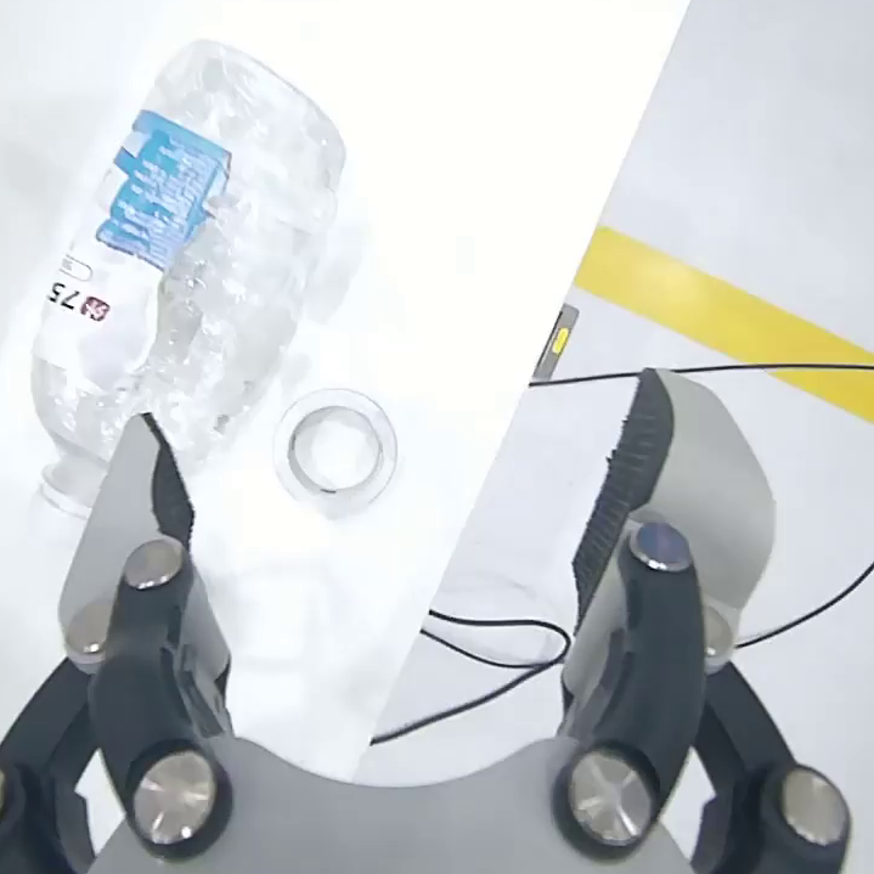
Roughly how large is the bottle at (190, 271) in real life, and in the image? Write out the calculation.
Actual size ≈ 16.3 cm
Endpoints: (71, 507), (286, 82)
Size in pixels = √((286 - 71)² + (507 - 82)²) = 476 px
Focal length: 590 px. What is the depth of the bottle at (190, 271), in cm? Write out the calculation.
Distance from the camera = focal length × actual size / size in pixels = 590 × 16.3 / 476 = 20.2 cm
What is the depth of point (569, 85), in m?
0.247
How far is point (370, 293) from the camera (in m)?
0.243
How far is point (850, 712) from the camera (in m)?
0.848
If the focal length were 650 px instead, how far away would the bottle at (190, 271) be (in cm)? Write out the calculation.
Distance from the camera = focal length × actual size / size in pixels = 650 × 16.3 / 476 = 22.3 cm
